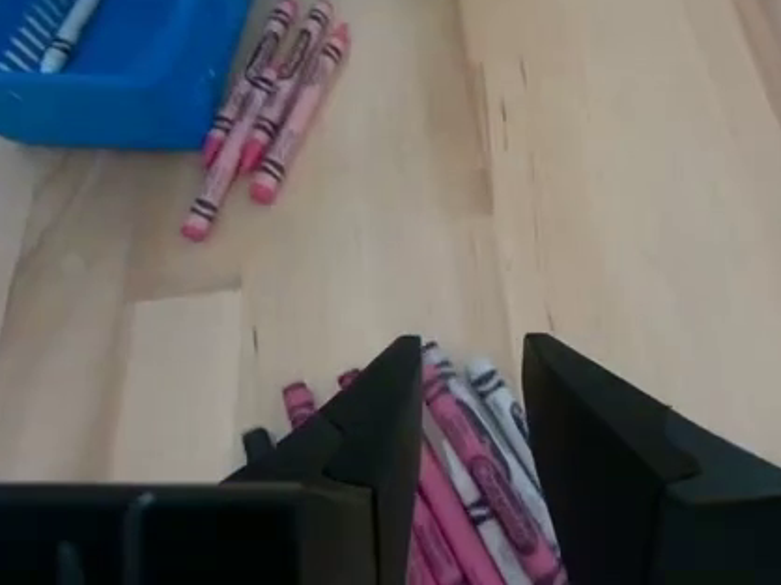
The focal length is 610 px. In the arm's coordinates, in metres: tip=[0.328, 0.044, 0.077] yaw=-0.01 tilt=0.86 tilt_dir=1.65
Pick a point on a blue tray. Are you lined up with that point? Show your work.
Blue tray: pixel (161, 77)
Where the gripper would land, going straight down: (487, 442)
Gap right in the picture ≈ -0.100 m
Gap up in the picture ≈ 0.108 m
Picture right, in the arm's axes = (cos(yaw), sin(yaw)) = (cos(-0.01), sin(-0.01)) = (1.000, -0.010)
Picture up, in the arm's axes = (-sin(yaw), cos(yaw)) = (0.010, 1.000)
Move = gap right · picture right + gap up · picture up = -0.100 · (1.000, -0.010) + 0.108 · (0.010, 1.000) = (-0.099, 0.109) m
Goal = tip + move = (0.328, 0.044) + (-0.099, 0.109) = (0.229, 0.153) m
Length of the move = √((-0.099)² + 0.109²) = 0.147 m
Lined up (within 0.02 m)? 0.147 ≥ 0.02, so no
